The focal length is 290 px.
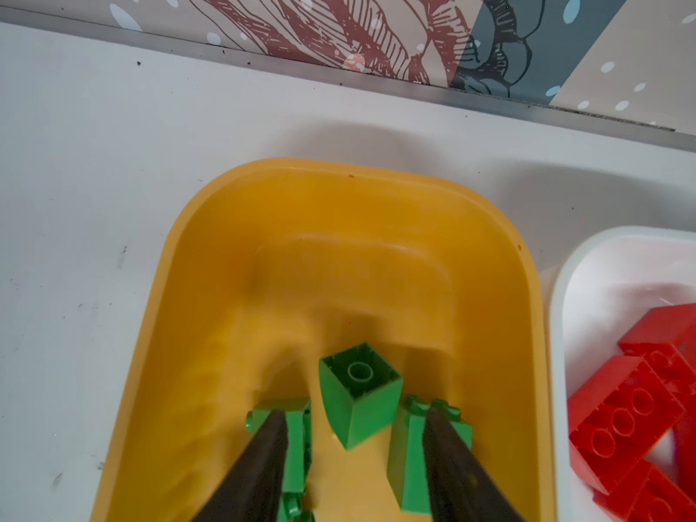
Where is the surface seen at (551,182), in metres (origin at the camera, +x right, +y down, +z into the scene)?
(0.151, -0.055, 0.213)

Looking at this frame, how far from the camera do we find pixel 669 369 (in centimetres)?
16.0

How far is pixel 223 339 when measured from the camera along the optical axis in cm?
17.1

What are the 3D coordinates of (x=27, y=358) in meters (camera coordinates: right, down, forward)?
(-0.187, 0.053, 0.176)

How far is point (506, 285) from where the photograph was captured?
5.48 inches

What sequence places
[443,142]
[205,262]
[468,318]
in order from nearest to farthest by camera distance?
[205,262]
[468,318]
[443,142]

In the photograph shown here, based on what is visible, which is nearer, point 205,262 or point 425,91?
point 205,262

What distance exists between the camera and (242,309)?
17.9 centimetres

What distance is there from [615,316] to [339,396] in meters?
0.19

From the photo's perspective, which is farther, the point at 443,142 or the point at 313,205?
the point at 443,142

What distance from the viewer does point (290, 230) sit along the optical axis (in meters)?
0.18

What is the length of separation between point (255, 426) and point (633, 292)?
0.786 ft

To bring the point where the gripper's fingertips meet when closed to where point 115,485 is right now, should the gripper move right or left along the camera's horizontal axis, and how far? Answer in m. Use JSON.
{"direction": "left", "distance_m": 0.083}

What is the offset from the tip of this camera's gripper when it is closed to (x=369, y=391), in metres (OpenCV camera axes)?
(0.009, 0.007, 0.040)

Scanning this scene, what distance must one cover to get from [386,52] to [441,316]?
200 mm

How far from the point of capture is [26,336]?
0.584ft

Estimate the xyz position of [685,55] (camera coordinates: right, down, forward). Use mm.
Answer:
(243, -138, 203)

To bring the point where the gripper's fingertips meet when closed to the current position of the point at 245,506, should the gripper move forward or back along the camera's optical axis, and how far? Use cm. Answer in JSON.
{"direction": "back", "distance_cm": 3.2}

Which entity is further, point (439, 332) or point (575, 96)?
point (575, 96)

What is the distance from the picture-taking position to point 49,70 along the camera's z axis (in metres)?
0.22

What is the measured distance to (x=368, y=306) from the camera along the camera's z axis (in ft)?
0.60

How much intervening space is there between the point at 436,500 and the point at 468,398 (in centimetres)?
9.3

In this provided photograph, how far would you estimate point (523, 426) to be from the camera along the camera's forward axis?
122 mm

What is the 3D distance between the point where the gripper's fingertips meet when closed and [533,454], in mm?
78

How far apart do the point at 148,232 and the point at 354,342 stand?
0.15 meters

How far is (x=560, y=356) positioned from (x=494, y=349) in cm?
3.0

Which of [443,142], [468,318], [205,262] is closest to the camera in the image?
[205,262]
